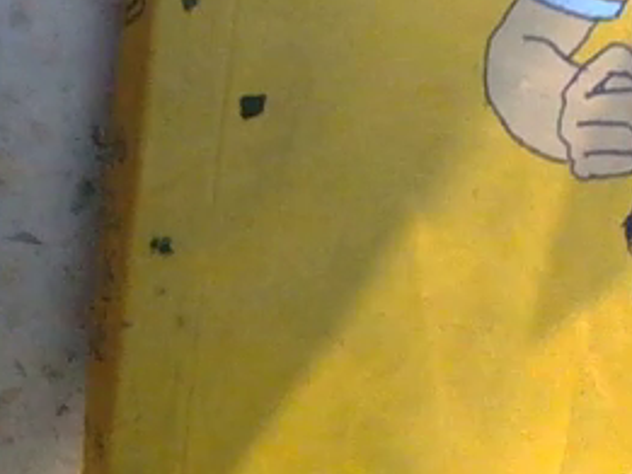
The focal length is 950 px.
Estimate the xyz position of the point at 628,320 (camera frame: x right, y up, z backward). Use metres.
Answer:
(0.035, -0.009, -0.108)

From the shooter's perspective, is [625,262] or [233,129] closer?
[233,129]

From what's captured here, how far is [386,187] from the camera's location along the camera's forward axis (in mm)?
92

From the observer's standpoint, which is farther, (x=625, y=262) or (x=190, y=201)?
(x=625, y=262)

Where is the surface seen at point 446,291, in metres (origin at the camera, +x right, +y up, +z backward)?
(0.013, -0.006, -0.097)

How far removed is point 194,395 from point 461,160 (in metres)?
0.035

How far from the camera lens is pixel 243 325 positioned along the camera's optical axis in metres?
0.088

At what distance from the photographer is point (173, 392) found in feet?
0.283

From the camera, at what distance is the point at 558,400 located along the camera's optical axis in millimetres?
105

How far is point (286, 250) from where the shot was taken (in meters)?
0.089

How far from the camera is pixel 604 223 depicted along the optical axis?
0.104 m

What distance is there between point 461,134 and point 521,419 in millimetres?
32

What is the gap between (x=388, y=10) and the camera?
89 millimetres

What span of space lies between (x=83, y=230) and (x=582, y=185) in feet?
0.171

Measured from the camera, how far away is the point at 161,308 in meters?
0.085

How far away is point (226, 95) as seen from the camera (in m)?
0.084

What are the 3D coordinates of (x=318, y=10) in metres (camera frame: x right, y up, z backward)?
(0.000, 0.020, -0.086)

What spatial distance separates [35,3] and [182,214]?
26mm
